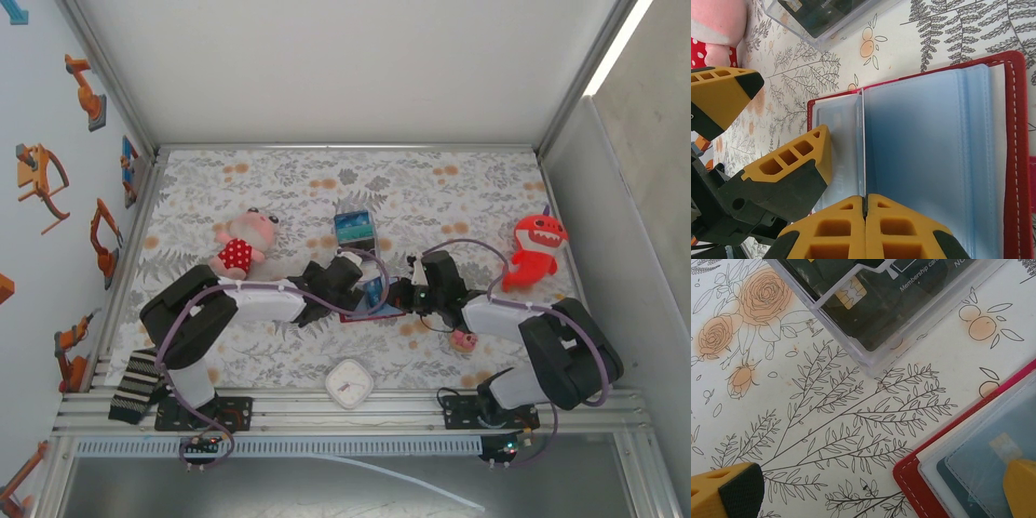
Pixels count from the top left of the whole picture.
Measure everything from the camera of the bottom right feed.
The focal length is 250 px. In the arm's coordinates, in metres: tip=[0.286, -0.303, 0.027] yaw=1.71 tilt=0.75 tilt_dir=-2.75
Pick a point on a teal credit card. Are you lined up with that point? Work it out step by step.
Teal credit card: at (996, 483)
Spot straight below the gripper: (893, 470)
Offset right in the image ≈ 0.042 m
Offset up in the image ≈ -0.005 m
Image right, in the arm's axes = (cos(yaw), sin(yaw)) = (cos(1.71), sin(1.71)) = (-0.139, 0.990)
Image up, in the arm's axes = (-sin(yaw), cos(yaw)) = (-0.990, -0.139)
Move = offset right · image right + offset up · image up = 0.042 · (-0.139, 0.990) + (-0.005) · (-0.990, -0.139) = (-0.001, 0.042) m
Target = tip + move = (0.286, -0.303) + (-0.001, 0.042) = (0.285, -0.261) m
Distance to move = √((-0.001)² + 0.042²) = 0.042 m
Lined up (within 0.02 m)? 0.042 ≥ 0.02, so no
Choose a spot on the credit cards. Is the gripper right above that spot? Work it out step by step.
Credit cards: at (977, 473)
Spot straight below the gripper: (893, 470)
Offset right in the image ≈ 0.035 m
Offset up in the image ≈ -0.001 m
Image right, in the arm's axes = (cos(yaw), sin(yaw)) = (cos(1.71), sin(1.71)) = (-0.139, 0.990)
Image up, in the arm's axes = (-sin(yaw), cos(yaw)) = (-0.990, -0.139)
Move = offset right · image right + offset up · image up = 0.035 · (-0.139, 0.990) + (-0.001) · (-0.990, -0.139) = (-0.004, 0.035) m
Target = tip + move = (0.286, -0.303) + (-0.004, 0.035) = (0.282, -0.268) m
Distance to move = √((-0.004)² + 0.035²) = 0.035 m
Lined up (within 0.02 m)? 0.035 ≥ 0.02, so no
